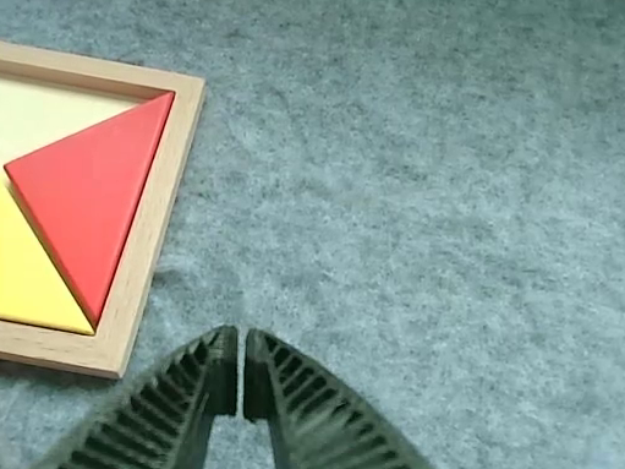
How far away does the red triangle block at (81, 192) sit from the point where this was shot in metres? approx. 0.189 m
